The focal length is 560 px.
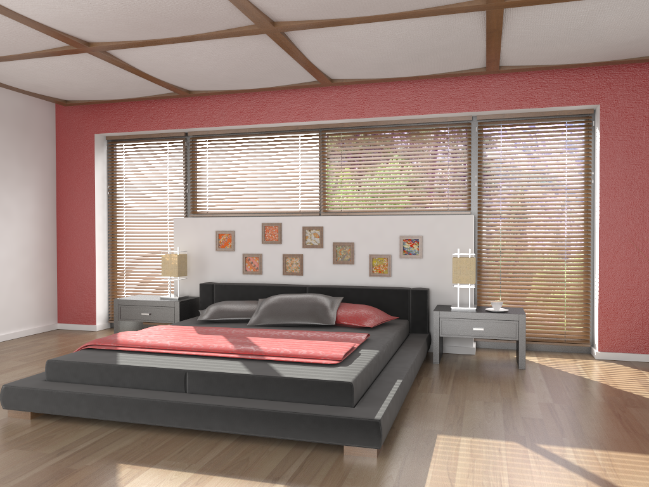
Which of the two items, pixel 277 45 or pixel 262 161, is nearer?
pixel 277 45

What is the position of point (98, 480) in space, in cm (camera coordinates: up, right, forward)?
(-100, -96, 238)

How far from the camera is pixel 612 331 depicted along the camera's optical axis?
4.63 m

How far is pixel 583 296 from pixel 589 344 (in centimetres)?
41

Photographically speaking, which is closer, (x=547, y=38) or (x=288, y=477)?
(x=288, y=477)

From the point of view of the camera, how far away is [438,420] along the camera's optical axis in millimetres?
3135

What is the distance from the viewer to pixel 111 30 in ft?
11.8

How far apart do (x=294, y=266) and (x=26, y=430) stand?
2.74 metres

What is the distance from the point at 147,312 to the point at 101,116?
2.23 meters

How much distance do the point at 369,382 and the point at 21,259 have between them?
4.21m

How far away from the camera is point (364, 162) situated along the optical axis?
5.35 meters

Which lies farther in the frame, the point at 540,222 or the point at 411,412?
the point at 540,222

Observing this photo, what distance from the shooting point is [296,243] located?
526 cm

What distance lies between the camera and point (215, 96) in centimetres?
558

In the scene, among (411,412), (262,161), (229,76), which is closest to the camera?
(411,412)

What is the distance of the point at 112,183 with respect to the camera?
615cm

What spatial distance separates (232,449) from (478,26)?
2.92m

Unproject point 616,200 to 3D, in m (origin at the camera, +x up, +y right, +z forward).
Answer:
(0.35, 2.39, 4.60)

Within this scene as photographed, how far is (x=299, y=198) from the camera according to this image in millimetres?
5528

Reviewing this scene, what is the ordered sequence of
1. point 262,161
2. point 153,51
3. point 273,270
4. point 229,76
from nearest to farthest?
point 153,51 → point 229,76 → point 273,270 → point 262,161

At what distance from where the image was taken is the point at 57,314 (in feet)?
20.2

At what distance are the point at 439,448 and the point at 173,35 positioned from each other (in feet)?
9.89

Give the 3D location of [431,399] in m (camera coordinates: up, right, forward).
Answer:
(-0.98, 0.67, 3.53)
